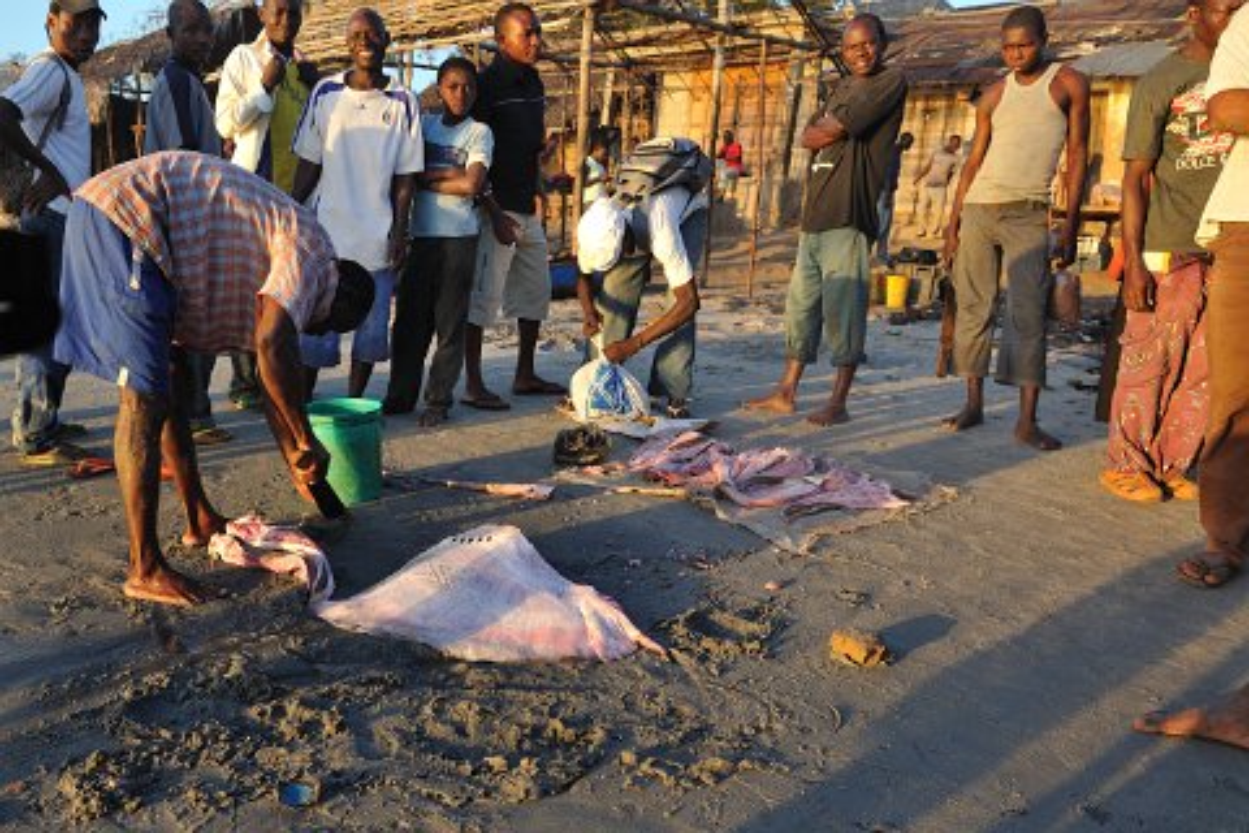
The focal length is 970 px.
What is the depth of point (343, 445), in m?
3.59
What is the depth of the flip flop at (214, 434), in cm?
436.3
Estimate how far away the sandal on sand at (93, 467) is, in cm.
389.5
